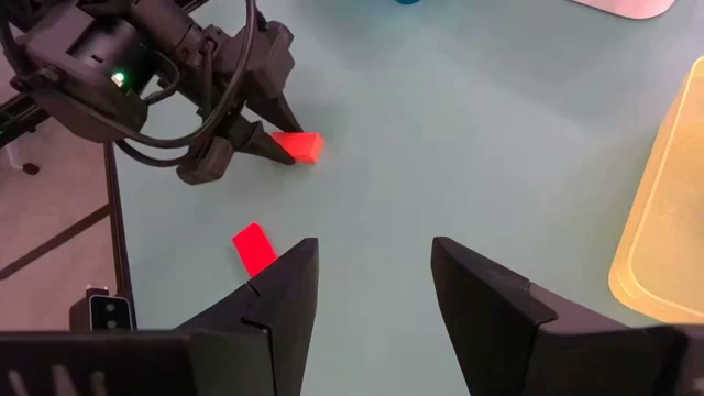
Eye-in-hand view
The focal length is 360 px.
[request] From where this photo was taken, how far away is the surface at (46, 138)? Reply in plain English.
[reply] The range from the camera to the surface at (46, 138) is 208.4 centimetres.
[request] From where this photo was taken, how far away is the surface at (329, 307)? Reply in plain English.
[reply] The range from the camera to the surface at (329, 307) is 32.4 centimetres.
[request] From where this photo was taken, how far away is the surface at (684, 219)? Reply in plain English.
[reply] The range from the camera to the surface at (684, 219) is 26.9 centimetres.
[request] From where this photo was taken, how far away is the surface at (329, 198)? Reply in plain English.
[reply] The range from the camera to the surface at (329, 198) is 36.9 centimetres.
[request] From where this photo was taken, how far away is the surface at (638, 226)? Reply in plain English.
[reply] The range from the camera to the surface at (638, 226) is 22.8 centimetres.
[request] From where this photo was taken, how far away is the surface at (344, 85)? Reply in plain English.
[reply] The range from the camera to the surface at (344, 85) is 42.3 centimetres.
